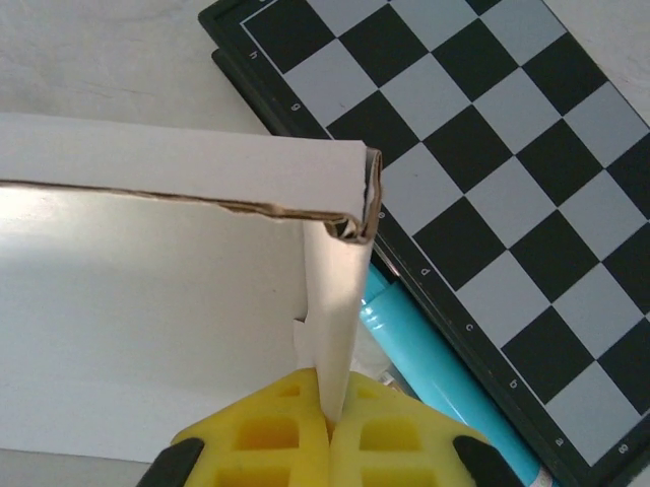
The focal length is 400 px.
how much do we shift the wrist sideways to center the fingers on the turquoise tube seen at (420, 354)
Right: 5.6 cm
how much left or right till im lined up with the paper box seen at (170, 256)
Left: 4.6 cm
The checkered board seen at (515, 227), left or right of the fingertips, and how much?
Right: 11.0 cm
Robot, how far forward along the approach axis is the turquoise tube seen at (420, 354) from your fingertips?
Around 10.9 cm
What forward distance along the gripper's pointing direction separates the fingertips from the paper box seen at (170, 256)?
Around 3.6 cm
how far up or down should you move the gripper, in its own frame, to line up on the paper box seen at (170, 256)?
Up: 1.8 cm
Along the line the hand is pointing, how far ahead of the fingertips does the checkered board seen at (515, 227) lie?
Around 14.2 cm
